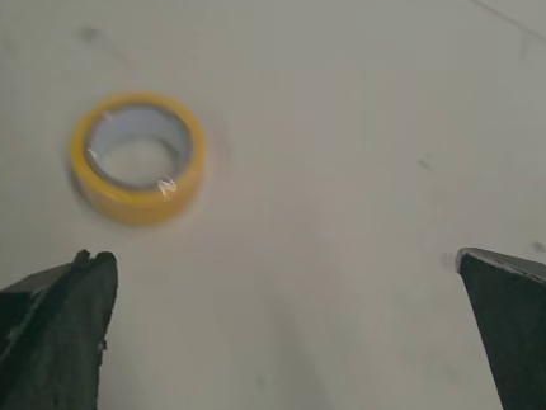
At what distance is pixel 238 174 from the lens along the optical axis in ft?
0.615

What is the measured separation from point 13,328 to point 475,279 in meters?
0.079

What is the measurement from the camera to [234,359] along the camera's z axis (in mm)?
157

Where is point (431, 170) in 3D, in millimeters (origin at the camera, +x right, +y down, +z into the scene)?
(64, -14, 206)

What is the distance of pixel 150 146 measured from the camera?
185 mm

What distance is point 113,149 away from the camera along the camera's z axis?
0.182 metres

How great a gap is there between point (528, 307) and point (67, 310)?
0.070 metres

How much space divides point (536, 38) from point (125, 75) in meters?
0.206

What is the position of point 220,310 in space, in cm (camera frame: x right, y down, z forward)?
(-1.8, 3.5, 16.4)

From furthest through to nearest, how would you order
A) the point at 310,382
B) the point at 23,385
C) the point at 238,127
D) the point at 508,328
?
1. the point at 238,127
2. the point at 310,382
3. the point at 508,328
4. the point at 23,385

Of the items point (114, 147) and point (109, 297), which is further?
point (114, 147)

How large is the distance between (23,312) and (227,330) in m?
0.102

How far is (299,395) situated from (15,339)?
0.112 meters

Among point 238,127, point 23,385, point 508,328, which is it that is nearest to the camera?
point 23,385

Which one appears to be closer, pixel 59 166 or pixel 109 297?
pixel 109 297

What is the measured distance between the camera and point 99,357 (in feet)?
0.288

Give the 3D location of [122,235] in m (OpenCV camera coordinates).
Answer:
(-0.051, 0.010, 0.168)

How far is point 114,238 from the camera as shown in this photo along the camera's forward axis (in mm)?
167

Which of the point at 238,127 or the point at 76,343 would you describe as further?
the point at 238,127

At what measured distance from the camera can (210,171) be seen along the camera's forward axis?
0.186 meters

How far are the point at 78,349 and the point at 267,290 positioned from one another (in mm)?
99

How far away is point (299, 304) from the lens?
170 millimetres

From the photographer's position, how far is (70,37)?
0.656 feet
